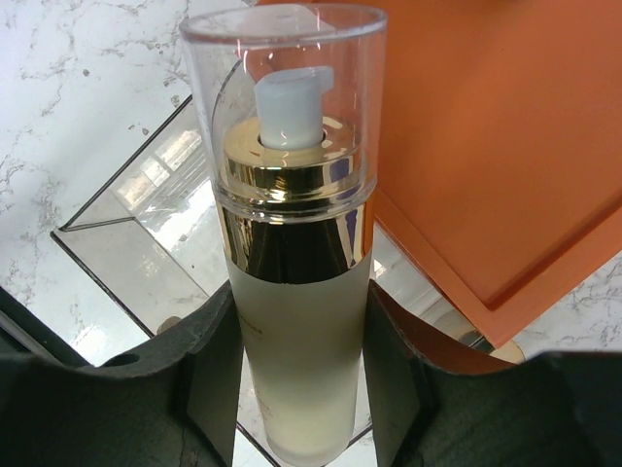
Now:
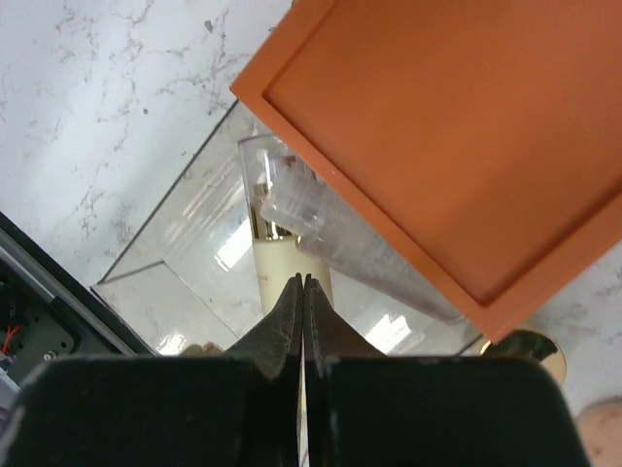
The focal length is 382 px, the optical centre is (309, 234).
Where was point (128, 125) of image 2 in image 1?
[63, 87]
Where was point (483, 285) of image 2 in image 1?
[490, 286]
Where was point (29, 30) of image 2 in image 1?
out of view
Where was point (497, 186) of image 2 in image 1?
[511, 181]
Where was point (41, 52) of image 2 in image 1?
out of view
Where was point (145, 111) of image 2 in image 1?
[85, 72]
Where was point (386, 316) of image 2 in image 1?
hidden
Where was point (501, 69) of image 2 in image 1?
[525, 57]
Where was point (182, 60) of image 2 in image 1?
[135, 19]
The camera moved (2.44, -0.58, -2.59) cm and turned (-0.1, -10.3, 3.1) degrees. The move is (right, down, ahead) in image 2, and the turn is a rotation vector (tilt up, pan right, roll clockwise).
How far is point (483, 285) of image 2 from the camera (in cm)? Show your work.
Same point in image 1: (490, 286)
Lens distortion: small
Corrected for the turn = (490, 286) rotated by (0.1, 10.3, -3.1) degrees = (586, 278)
Shift in x = 586 - 483 = 103 px
Pixels from centre = 586 - 309 = 277 px
Depth = (focal length · move right - pixels from centre · move ahead) / shift = (382 · 2.44 - 277 · (-2.59)) / 103 = (932.08 - (-717.43)) / 103 = 1649.51 / 103 = 16.0 cm
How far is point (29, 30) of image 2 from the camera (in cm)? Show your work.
Same point in image 1: out of view, so can't triangulate
Depth ≈ 36.2 cm
